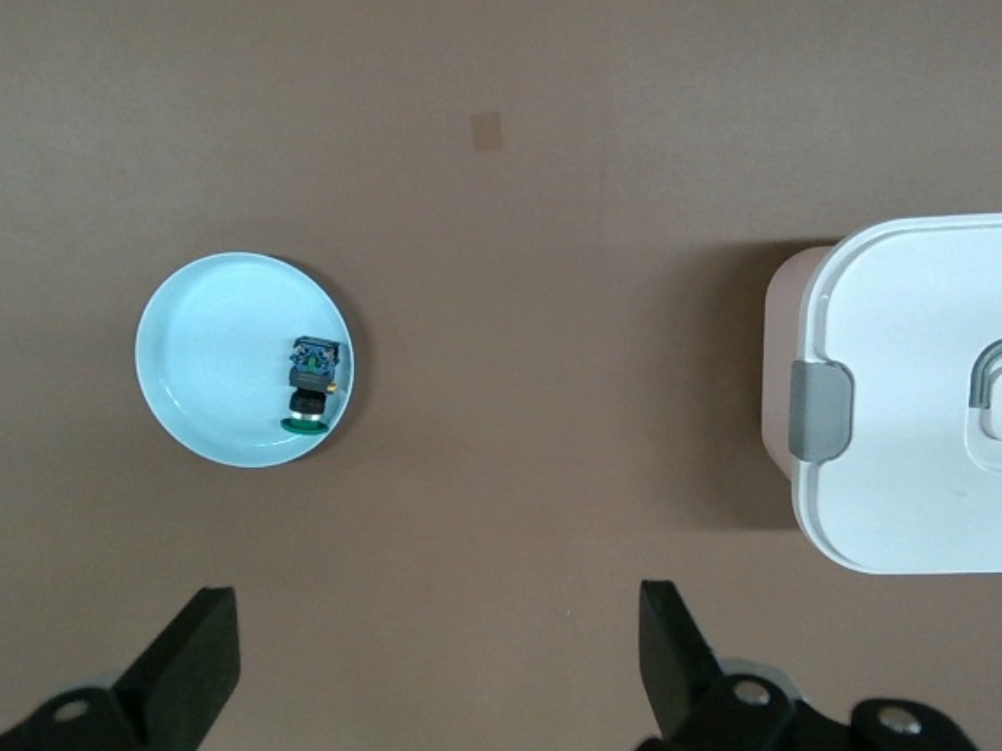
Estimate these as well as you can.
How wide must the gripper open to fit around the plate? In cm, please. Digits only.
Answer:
18.3
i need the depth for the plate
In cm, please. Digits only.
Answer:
57.7
